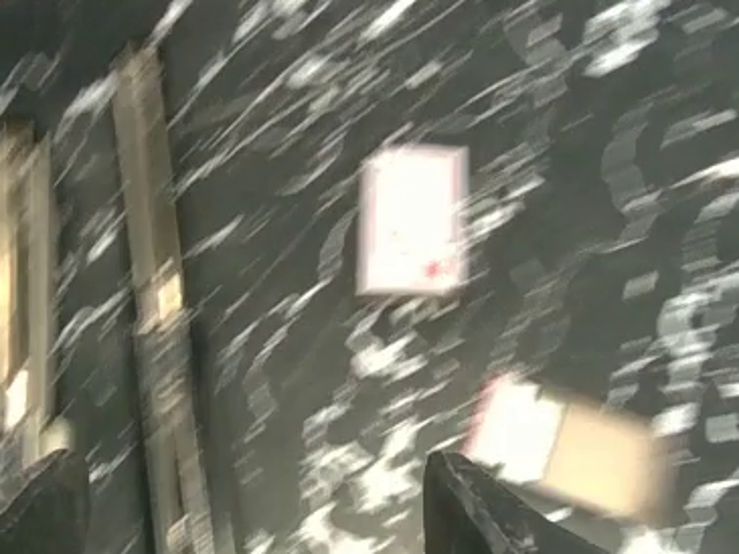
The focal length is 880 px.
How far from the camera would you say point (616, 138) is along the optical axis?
16.58 inches

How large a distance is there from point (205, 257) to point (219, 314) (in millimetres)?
29

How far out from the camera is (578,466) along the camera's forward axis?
347 millimetres

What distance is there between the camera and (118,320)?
37.4cm

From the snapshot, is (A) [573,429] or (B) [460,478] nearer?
(B) [460,478]

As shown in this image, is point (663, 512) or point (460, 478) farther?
point (663, 512)

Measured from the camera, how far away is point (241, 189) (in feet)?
1.326

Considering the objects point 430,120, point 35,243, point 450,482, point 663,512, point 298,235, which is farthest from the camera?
point 430,120

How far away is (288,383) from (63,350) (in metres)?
0.099

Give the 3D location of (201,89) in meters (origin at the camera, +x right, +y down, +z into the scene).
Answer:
(-0.082, -0.089, 0.427)

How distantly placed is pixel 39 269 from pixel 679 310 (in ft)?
0.891

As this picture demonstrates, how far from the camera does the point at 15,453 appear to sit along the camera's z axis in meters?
0.322

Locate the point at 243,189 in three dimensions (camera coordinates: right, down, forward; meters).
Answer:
(-0.058, -0.040, 0.404)

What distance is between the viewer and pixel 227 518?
13.10 inches

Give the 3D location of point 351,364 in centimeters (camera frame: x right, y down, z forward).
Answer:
(-0.8, 3.7, 36.9)

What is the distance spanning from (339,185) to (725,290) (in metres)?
0.173

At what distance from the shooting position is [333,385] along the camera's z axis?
0.365 m

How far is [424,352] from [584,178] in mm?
112

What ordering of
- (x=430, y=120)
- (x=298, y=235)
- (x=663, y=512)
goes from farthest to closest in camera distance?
(x=430, y=120), (x=298, y=235), (x=663, y=512)

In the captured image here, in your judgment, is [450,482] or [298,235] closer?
[450,482]

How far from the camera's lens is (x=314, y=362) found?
0.369 meters

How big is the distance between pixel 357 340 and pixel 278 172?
0.090 meters

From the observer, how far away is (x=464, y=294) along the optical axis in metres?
0.384
